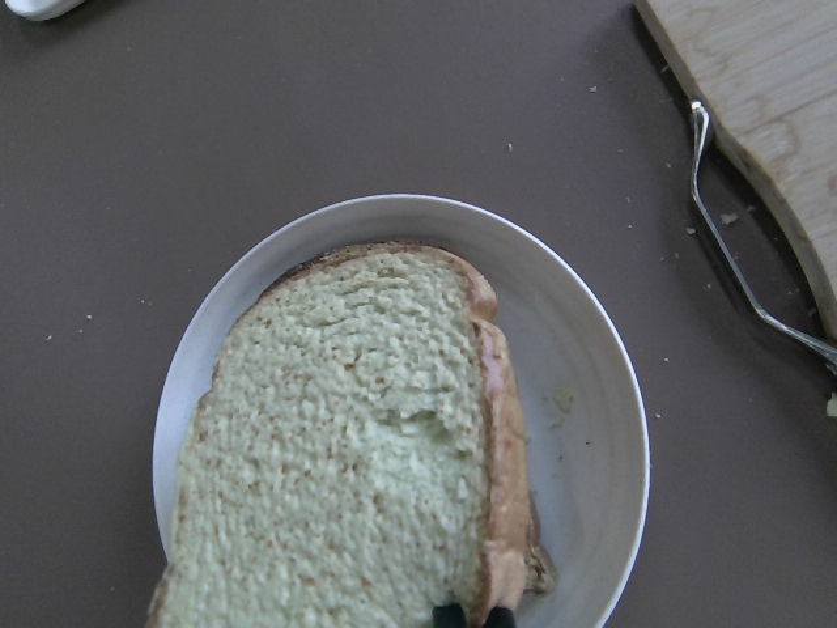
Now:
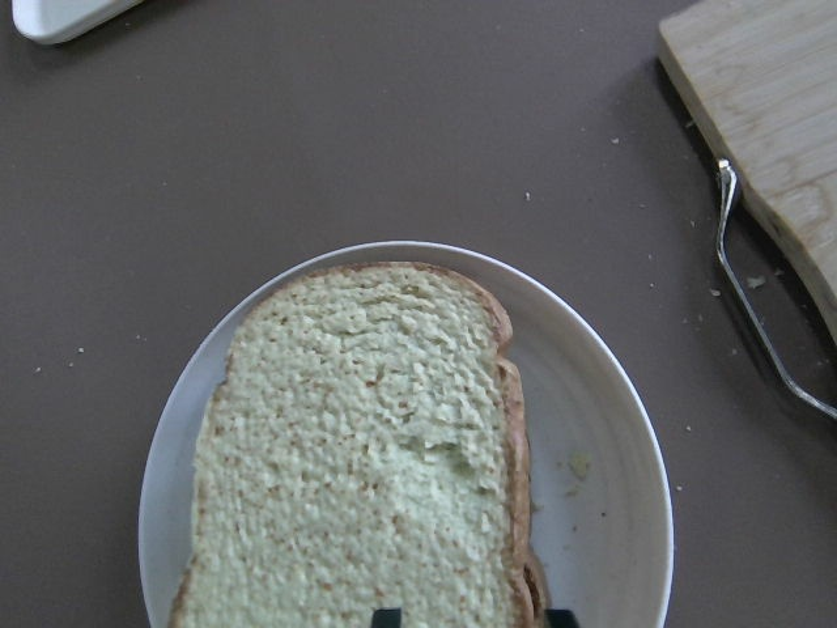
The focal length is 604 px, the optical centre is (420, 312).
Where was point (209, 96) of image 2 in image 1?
[199, 64]
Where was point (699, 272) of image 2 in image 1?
[675, 212]
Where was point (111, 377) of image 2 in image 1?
[120, 340]
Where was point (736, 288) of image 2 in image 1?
[710, 226]
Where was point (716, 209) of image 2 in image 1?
[690, 150]
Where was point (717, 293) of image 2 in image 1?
[692, 231]
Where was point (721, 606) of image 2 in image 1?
[699, 523]
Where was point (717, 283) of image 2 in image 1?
[692, 221]
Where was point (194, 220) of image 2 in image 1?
[190, 186]
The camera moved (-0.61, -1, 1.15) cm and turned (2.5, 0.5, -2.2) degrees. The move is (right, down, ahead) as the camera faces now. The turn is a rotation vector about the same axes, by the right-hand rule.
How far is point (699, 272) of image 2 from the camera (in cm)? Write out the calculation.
In image 1: (675, 212)
Lens distortion: small
Corrected for the turn = (675, 212) rotated by (-2.5, -0.5, 2.2) degrees = (670, 249)
Shift in x = 670 - 699 = -29 px
Pixels from centre = 670 - 420 = 250 px
Depth = (focal length * move right - pixels from centre * move ahead) / shift = (604 * (-0.61) - 250 * 1.15) / (-29) = (-368.44 - 287.5) / (-29) = -655.94 / (-29) = 22.6 cm
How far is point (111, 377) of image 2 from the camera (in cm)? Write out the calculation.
In image 1: (120, 340)
Lens distortion: small
Corrected for the turn = (120, 340) rotated by (-2.5, -0.5, 2.2) degrees = (111, 355)
Shift in y = 355 - 377 = -22 px
Pixels from centre = 355 - 312 = 43 px
Depth = (focal length * move down - pixels from centre * move ahead) / shift = (604 * (-1) - 43 * 1.15) / (-22) = (-604 - 49.45) / (-22) = -653.45 / (-22) = 29.7 cm
